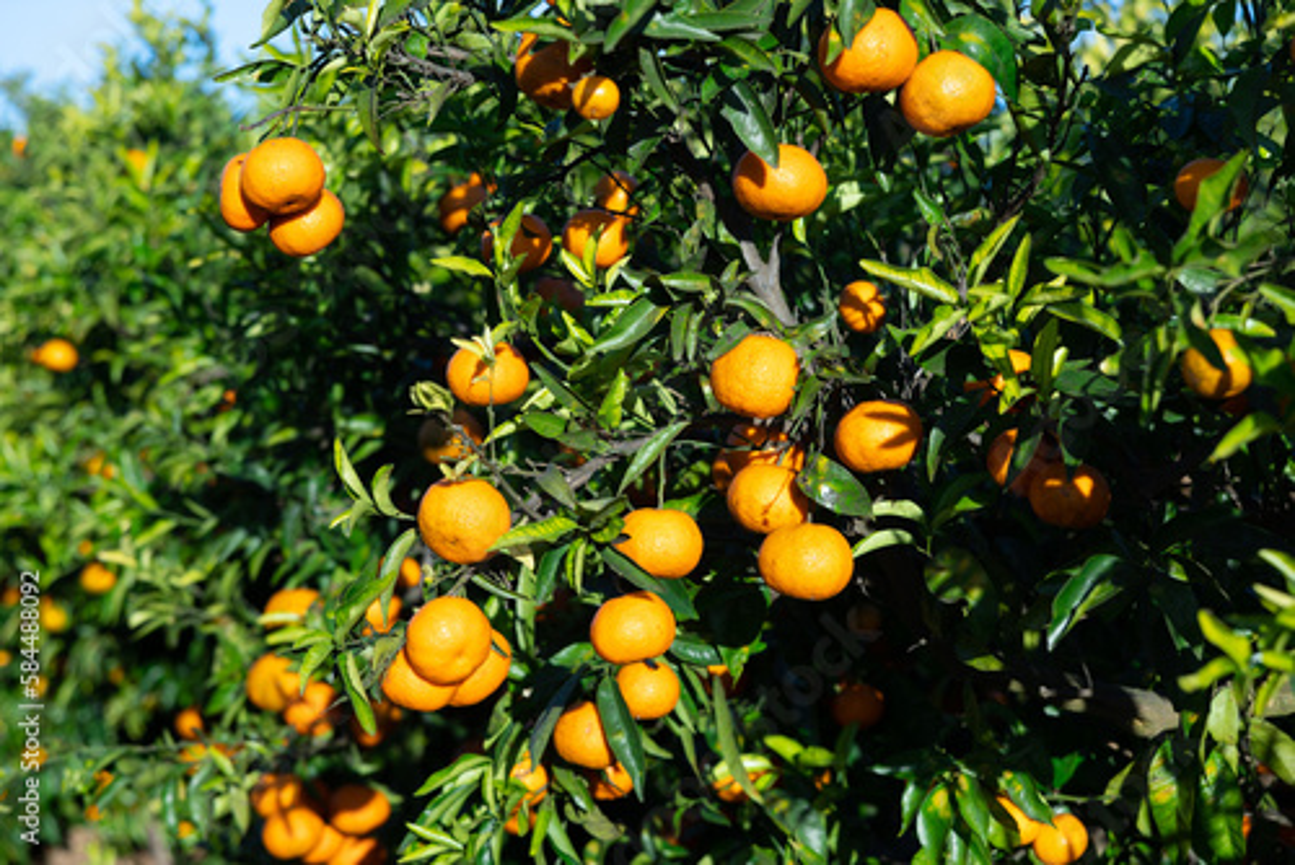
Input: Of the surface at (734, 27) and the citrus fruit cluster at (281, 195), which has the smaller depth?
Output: The surface at (734, 27).
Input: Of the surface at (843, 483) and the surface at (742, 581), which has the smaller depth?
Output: The surface at (843, 483).
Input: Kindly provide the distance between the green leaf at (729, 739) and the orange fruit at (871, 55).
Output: 18.7 in.
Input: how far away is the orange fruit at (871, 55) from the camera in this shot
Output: 35.5 in.
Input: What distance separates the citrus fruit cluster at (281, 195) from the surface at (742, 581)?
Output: 17.1 in.
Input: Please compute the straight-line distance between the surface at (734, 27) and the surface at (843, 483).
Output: 11.5 in.
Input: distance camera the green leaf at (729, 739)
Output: 40.7 in.
